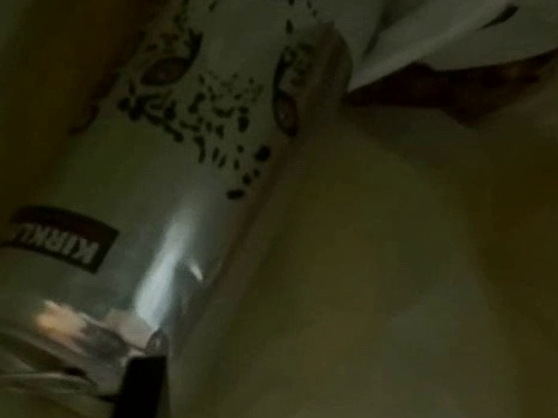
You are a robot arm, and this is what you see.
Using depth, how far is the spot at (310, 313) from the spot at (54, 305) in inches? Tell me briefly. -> Just about 2.7 inches.
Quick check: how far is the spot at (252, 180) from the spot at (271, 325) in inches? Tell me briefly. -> Around 1.6 inches.
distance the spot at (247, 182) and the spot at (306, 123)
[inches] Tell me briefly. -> I'd say 1.0 inches.
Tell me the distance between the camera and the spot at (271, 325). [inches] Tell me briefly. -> Roughly 8.7 inches.
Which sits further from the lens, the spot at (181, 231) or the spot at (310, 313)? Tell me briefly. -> The spot at (310, 313) lies farther out.
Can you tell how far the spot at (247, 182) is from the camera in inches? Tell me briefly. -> 7.9 inches, roughly.
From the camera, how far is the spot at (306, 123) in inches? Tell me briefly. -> About 8.5 inches.
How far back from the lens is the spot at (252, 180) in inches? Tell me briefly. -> Roughly 7.9 inches from the viewpoint.
